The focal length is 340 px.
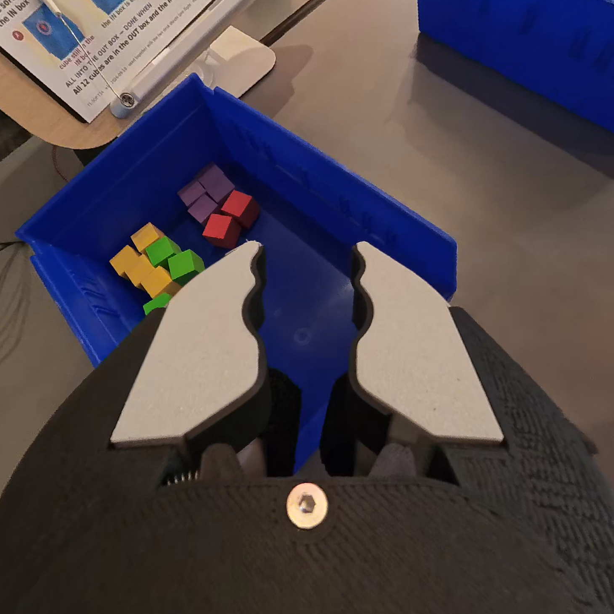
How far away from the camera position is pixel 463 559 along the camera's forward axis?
0.05m

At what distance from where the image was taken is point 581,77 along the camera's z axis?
0.27 metres

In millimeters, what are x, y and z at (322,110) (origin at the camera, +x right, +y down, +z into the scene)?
(18, -231, 375)

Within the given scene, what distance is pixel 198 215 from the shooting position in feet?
1.12

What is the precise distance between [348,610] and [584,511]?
4.0 centimetres

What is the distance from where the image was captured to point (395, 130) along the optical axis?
13.56 inches

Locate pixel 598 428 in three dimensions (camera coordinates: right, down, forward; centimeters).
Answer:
(20.1, 8.1, 24.3)

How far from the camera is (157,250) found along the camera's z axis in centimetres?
34.1

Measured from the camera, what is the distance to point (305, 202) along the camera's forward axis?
1.044ft

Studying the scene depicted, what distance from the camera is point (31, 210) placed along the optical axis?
442 mm

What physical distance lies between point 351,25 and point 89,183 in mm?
371

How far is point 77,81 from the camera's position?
0.28m

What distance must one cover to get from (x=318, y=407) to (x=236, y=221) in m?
0.20

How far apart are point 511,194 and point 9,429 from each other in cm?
53.6

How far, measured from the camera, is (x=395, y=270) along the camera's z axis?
108 mm

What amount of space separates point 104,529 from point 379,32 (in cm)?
51.4

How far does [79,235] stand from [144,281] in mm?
73

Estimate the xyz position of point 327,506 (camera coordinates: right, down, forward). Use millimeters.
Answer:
(3, 29, 53)
